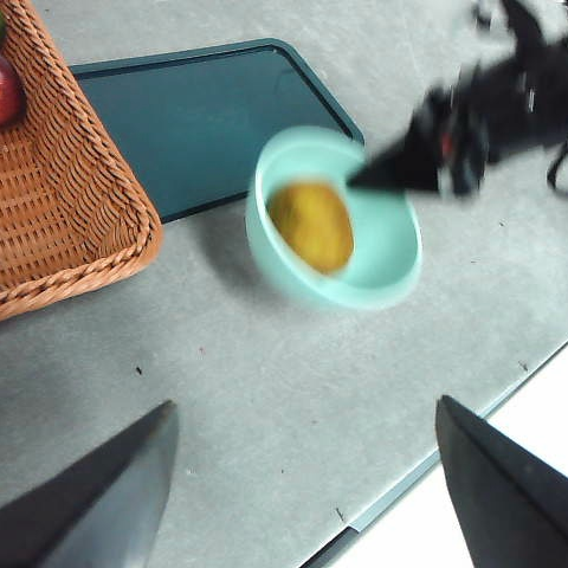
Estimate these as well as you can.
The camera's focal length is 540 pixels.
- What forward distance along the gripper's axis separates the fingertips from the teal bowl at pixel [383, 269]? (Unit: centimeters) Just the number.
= 27.4
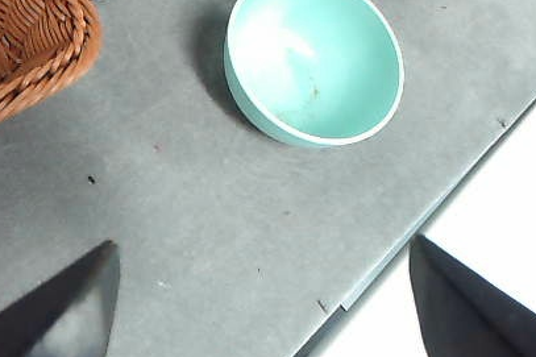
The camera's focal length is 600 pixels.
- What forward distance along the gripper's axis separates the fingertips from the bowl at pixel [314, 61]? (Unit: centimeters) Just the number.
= 31.4
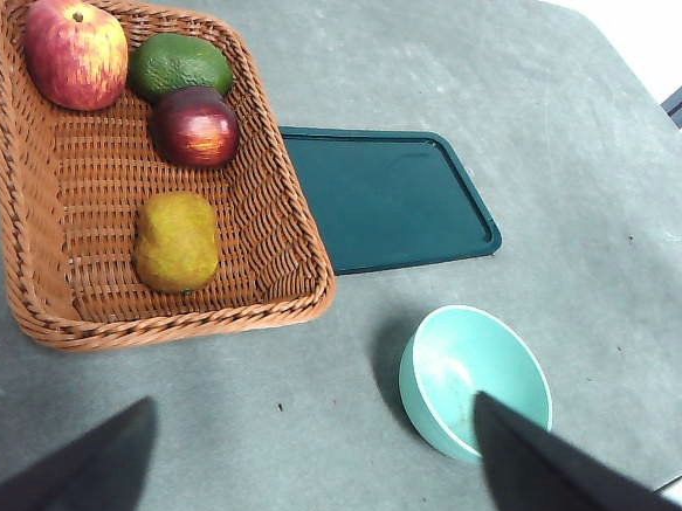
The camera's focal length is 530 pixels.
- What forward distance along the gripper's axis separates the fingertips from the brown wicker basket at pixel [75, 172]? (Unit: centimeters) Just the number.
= 28.2
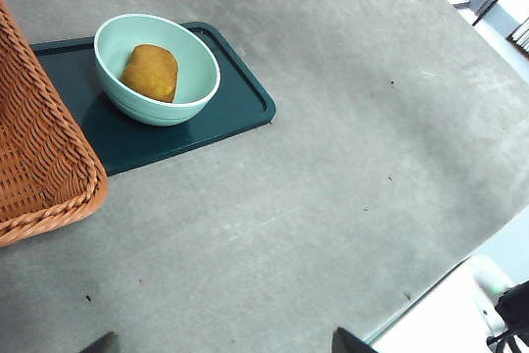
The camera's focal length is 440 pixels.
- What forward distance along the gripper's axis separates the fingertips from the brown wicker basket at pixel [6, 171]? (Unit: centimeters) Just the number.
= 25.4
